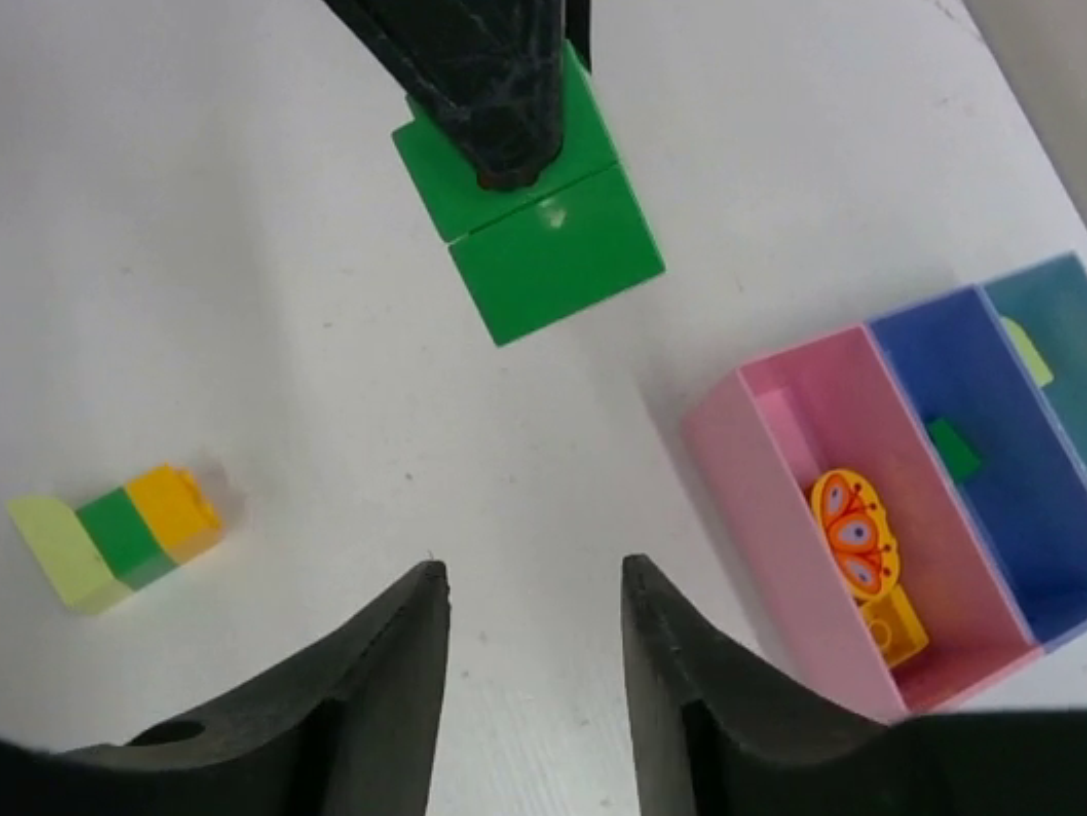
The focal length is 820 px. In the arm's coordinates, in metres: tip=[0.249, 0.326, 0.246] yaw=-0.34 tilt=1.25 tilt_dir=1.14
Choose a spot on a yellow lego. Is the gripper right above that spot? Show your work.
Yellow lego: at (181, 518)
Where the gripper would land: (424, 698)
Gap right in the picture: about -0.101 m
Gap up in the picture: about 0.065 m
Picture right, in the arm's axes = (cos(yaw), sin(yaw)) = (cos(-0.34), sin(-0.34)) = (0.943, -0.333)
Picture up, in the arm's axes = (-sin(yaw), cos(yaw)) = (0.333, 0.943)
Move = gap right * picture right + gap up * picture up = -0.101 * (0.943, -0.333) + 0.065 * (0.333, 0.943) = (-0.074, 0.095) m
New position = tip + move = (0.249, 0.326) + (-0.074, 0.095) = (0.175, 0.421) m
Length of the move = sqrt((-0.074)^2 + 0.095^2) = 0.120 m
Lined up (within 0.02 m)? 0.120 >= 0.02, so no
